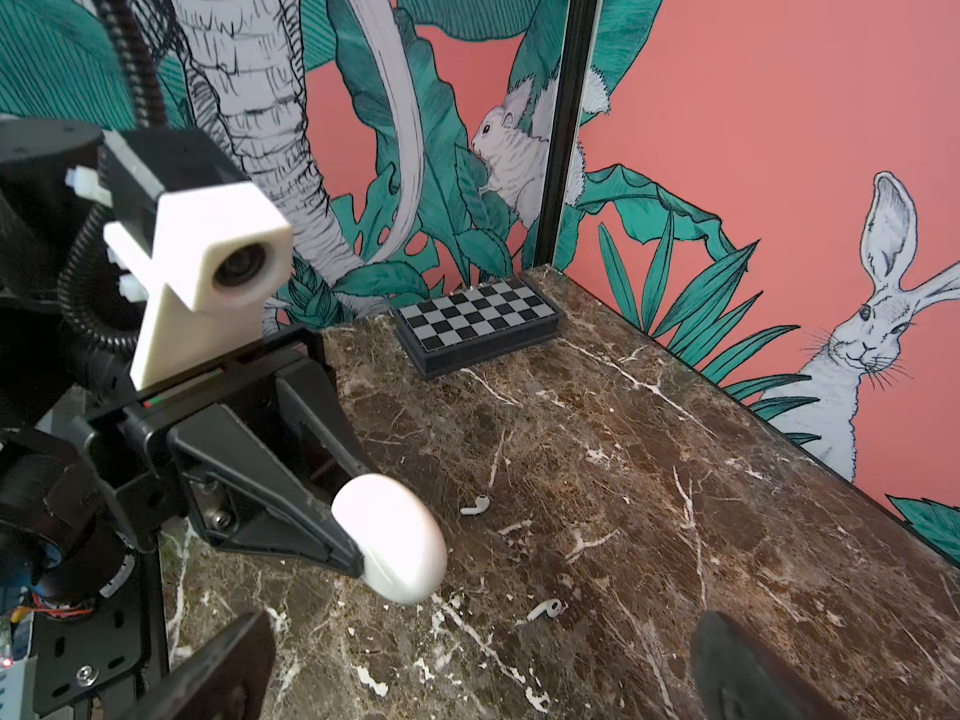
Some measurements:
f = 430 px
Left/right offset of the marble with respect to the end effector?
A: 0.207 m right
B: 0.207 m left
A
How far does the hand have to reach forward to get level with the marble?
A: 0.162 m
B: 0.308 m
B
